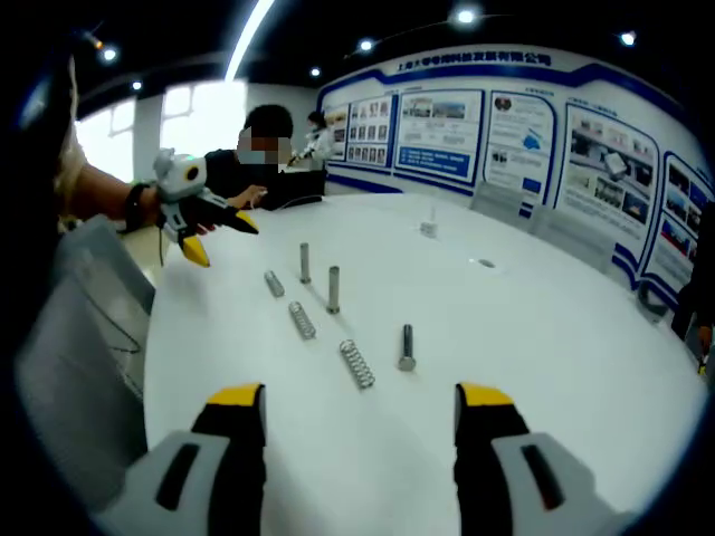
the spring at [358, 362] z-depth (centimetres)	21.2
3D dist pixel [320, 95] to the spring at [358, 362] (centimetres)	525.8
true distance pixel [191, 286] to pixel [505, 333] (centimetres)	45.4
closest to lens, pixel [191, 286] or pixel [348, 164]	pixel [191, 286]
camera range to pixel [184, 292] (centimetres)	27.9
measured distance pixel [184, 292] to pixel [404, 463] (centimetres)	34.9
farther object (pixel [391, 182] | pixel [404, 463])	pixel [391, 182]
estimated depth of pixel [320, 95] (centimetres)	374.2
